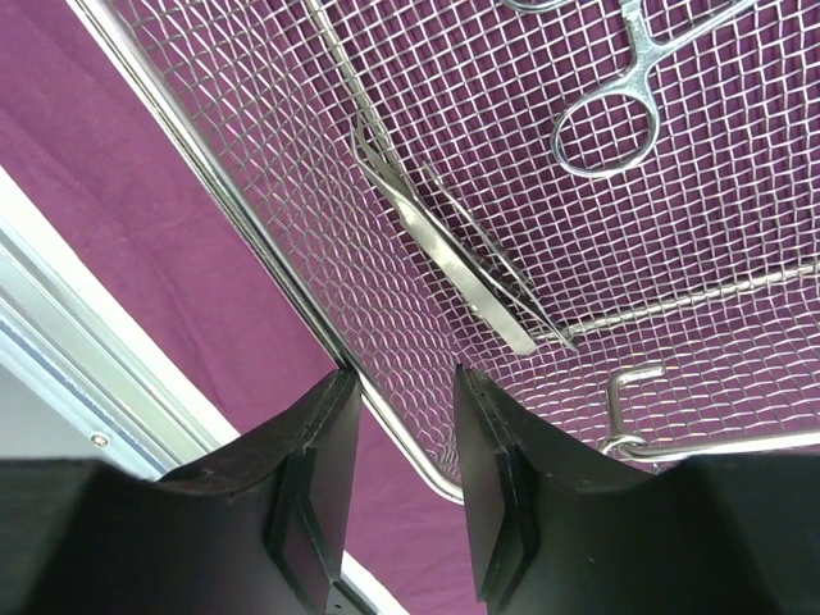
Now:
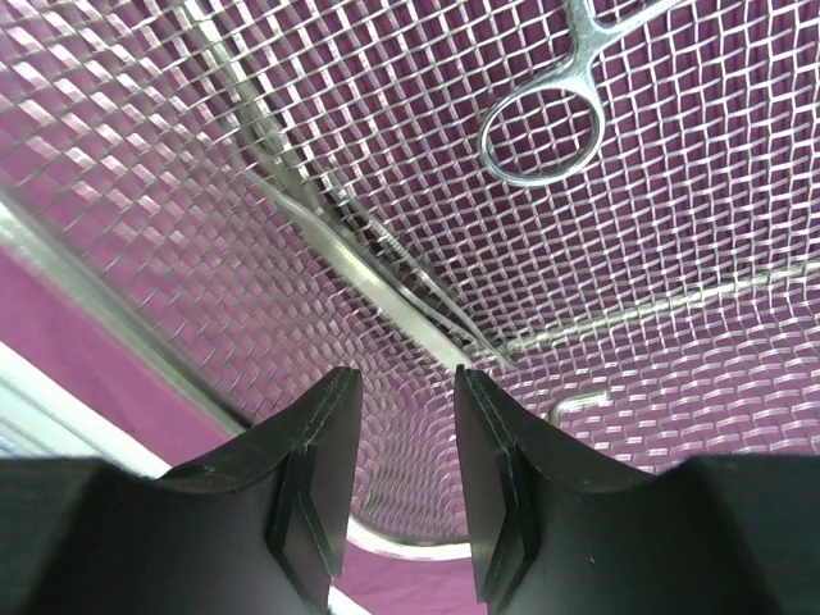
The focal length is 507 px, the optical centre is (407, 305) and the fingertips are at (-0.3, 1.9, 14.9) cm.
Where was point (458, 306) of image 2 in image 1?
[528, 289]
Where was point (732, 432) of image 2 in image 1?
[781, 403]
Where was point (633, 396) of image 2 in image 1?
[686, 374]
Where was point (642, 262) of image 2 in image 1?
[694, 250]
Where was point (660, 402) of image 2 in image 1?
[712, 380]
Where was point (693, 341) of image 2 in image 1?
[743, 327]
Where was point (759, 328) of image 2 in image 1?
[808, 315]
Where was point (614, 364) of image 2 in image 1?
[668, 347]
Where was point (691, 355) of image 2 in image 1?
[741, 339]
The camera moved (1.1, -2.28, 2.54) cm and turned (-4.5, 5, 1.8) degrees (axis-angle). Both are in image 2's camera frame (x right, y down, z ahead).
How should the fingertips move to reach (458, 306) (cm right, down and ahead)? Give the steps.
Same point in image 1: (528, 289)
Lens distortion: small
Corrected for the turn = (528, 289) rotated by (4.5, -5, -1.8) degrees = (481, 246)
Shift in y = 246 − 306 = -60 px
Pixels from centre = 246 − 305 = -59 px
Depth = (focal length × move down − pixels from centre × move ahead) ÷ shift = (507 × (-2.28) − (-59) × 2.54) ÷ (-60) = (-1155.96 − (-149.86)) ÷ (-60) = -1006.1 ÷ (-60) = 16.8 cm
Right of the camera = (x − centre x) × depth ÷ focal length = (458 − 407) × 16.8 ÷ 507 = 1.7 cm
Down from the camera = (y − centre y) × depth ÷ focal length = (306 − 305) × 16.8 ÷ 507 = 0.0 cm
Offset = (right, down, depth) − fingertips = (1.7, 0.0, 16.8) − (-0.3, 1.9, 14.9) = (2.0, -1.9, 1.9) cm
Between the fingers? no
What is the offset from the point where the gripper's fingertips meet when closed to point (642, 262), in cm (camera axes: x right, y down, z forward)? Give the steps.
Same point in image 1: (694, 250)
Lens distortion: small
Corrected for the turn = (694, 250) rotated by (4.5, -5, -1.8) degrees = (639, 205)
Shift in y = 205 − 262 = -57 px
Pixels from centre = 205 − 305 = -100 px
Depth = (focal length × move down − pixels from centre × move ahead) ÷ shift = (507 × (-2.28) − (-100) × 2.54) ÷ (-57) = (-1155.96 − (-254)) ÷ (-57) = -901.96 ÷ (-57) = 15.8 cm
Right of the camera = (x − centre x) × depth ÷ focal length = (642 − 407) × 15.8 ÷ 507 = 7.3 cm
Down from the camera = (y − centre y) × depth ÷ focal length = (262 − 305) × 15.8 ÷ 507 = -1.3 cm
Offset = (right, down, depth) − fingertips = (7.3, -1.3, 15.8) − (-0.3, 1.9, 14.9) = (7.6, -3.2, 0.9) cm
Between the fingers? no
